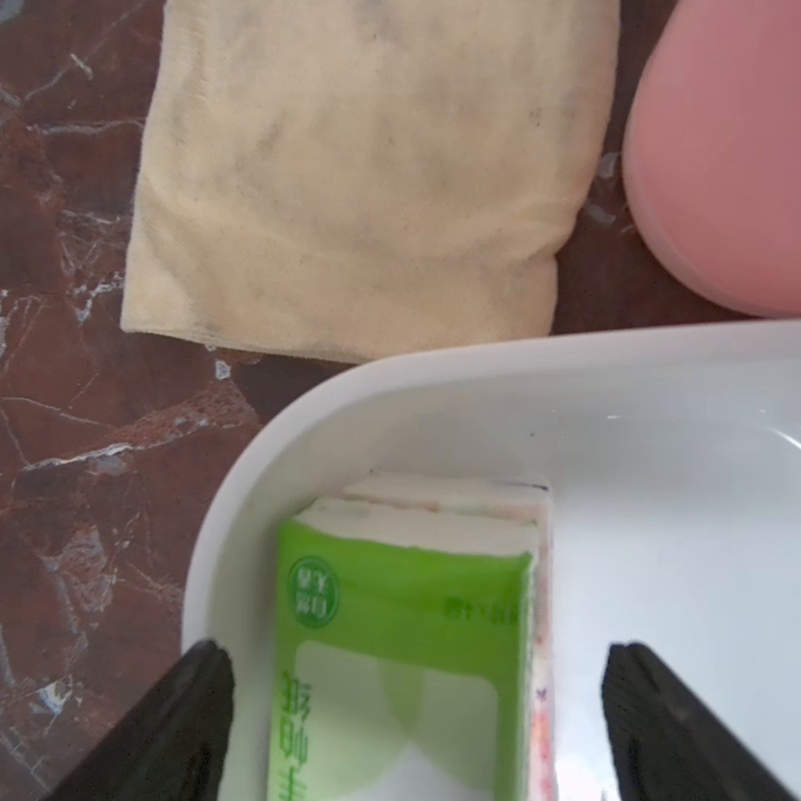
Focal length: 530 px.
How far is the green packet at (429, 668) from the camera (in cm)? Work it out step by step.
True size ~ 4.8 cm
Opposite edges: (276, 661), (527, 674)
Apparent size = sqrt((527 - 276)**2 + (674 - 661)**2) = 251 px
Distance = focal length * true size / apparent size = 530 * 4.8 / 251 = 10.1 cm
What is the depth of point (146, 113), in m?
0.18
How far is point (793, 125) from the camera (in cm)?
7.8
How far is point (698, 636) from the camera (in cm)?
13.8
